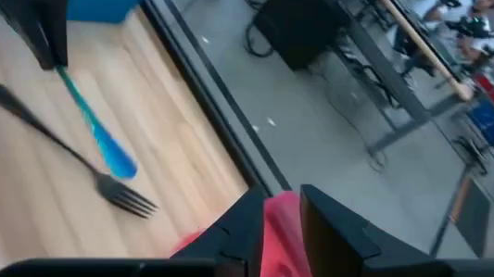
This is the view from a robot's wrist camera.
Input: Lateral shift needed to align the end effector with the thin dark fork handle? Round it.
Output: left: 27 cm
